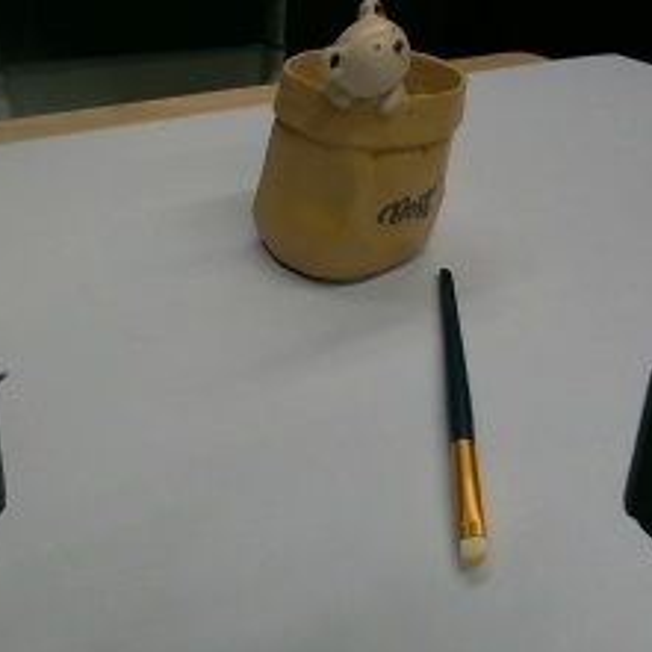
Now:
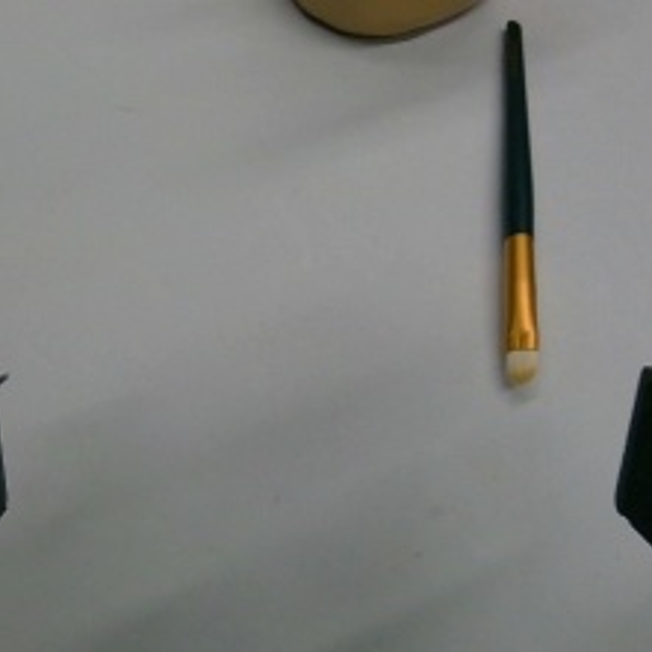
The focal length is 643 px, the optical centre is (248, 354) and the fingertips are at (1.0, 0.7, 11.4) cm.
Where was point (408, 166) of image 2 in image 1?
[367, 384]
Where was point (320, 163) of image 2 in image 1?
[293, 382]
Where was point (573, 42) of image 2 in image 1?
[494, 284]
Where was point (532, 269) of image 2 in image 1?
[475, 469]
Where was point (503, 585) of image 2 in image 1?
out of view
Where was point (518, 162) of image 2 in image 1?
[457, 379]
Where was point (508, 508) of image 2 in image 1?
out of view
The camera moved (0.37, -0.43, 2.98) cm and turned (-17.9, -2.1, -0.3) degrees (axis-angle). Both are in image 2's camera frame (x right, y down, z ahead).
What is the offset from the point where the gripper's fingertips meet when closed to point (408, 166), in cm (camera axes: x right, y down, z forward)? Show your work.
Same point in image 1: (367, 384)
Lens distortion: small, but there's too little parallax to triangulate reliably
Depth by eye ~ 18.8 cm
Right of the camera = (x - centre x) * depth / focal length = (408 - 248) * 18.8 / 643 = 4.7 cm
Down from the camera = (y - centre y) * depth / focal length = (166 - 354) * 18.8 / 643 = -5.5 cm
From the fingertips = (right, down, depth) - fingertips = (4.7, -5.5, 18.8) - (1.0, 0.7, 11.4) = (3.7, -6.2, 7.4) cm
Would closing now pinch that exact spot? no
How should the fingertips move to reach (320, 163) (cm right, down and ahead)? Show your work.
Same point in image 1: (293, 382)
Lens distortion: small
With the camera's turn undone = (293, 382) rotated by (17.9, 2.1, 0.3) degrees = (319, 177)
Shift in y = 177 - 163 = 14 px
Pixels from centre = 177 - 354 = -177 px
Depth = (focal length * move down - pixels from centre * move ahead) / shift = (643 * (-0.43) - (-177) * 2.98) / 14 = (-276.49 - (-527.46)) / 14 = 250.97 / 14 = 17.9 cm
Right of the camera = (x - centre x) * depth / focal length = (320 - 248) * 17.9 / 643 = 2.0 cm
Down from the camera = (y - centre y) * depth / focal length = (163 - 354) * 17.9 / 643 = -5.3 cm
From the fingertips = (right, down, depth) - fingertips = (2.0, -5.3, 17.9) - (1.0, 0.7, 11.4) = (1.0, -6.0, 6.5) cm
Would closing now pinch that exact spot? no
